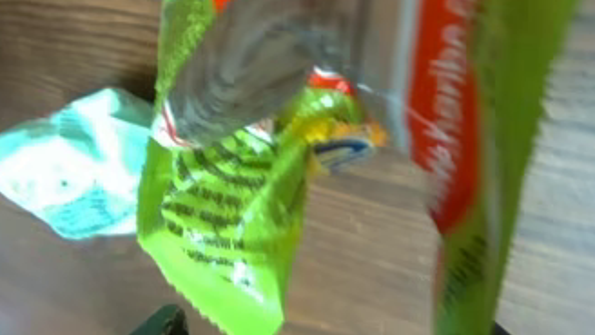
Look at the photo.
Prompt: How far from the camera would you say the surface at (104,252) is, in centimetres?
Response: 38.3

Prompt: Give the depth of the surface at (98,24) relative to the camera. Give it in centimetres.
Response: 25.1

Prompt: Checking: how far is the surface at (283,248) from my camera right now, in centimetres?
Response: 13.2

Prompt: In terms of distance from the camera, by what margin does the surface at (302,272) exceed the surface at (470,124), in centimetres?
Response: 18.7

